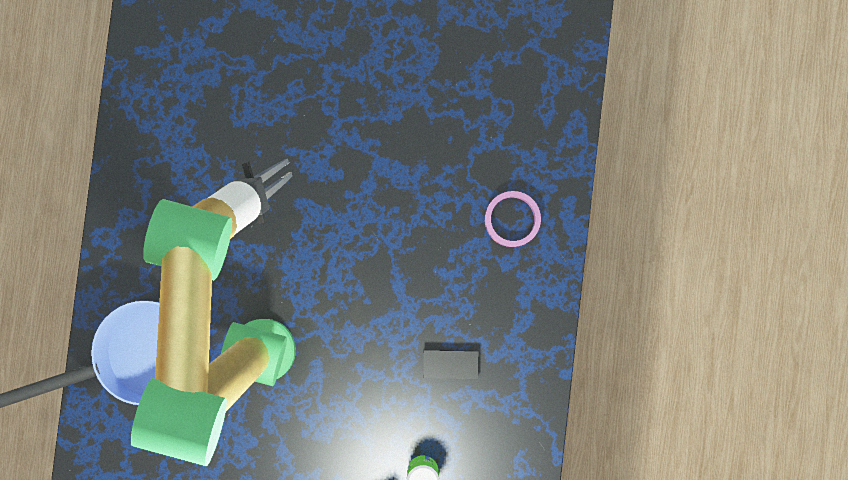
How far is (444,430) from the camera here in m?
2.17

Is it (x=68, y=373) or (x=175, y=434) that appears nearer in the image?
(x=175, y=434)

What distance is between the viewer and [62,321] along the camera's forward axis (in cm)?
280.8

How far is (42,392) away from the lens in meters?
2.07

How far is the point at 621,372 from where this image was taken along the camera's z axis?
2.81 m

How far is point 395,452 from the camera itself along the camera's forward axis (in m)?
2.17

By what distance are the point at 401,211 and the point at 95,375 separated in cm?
57.7

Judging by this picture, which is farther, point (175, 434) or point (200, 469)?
point (200, 469)

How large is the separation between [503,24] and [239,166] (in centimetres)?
51.7

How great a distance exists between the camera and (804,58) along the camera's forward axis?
2839mm

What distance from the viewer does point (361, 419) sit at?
2175mm

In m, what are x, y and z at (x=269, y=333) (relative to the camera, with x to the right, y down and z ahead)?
(-0.244, 0.148, 2.019)

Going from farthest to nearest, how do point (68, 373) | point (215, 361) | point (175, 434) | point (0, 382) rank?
point (0, 382) > point (68, 373) > point (215, 361) > point (175, 434)

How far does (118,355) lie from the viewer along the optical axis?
2.17 m

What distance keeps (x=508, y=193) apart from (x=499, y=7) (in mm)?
325

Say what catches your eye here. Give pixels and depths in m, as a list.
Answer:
- block [450,364]: 2.152 m

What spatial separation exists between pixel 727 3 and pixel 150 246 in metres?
1.72

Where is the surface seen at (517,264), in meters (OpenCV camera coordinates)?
(0.160, 0.042, 2.188)
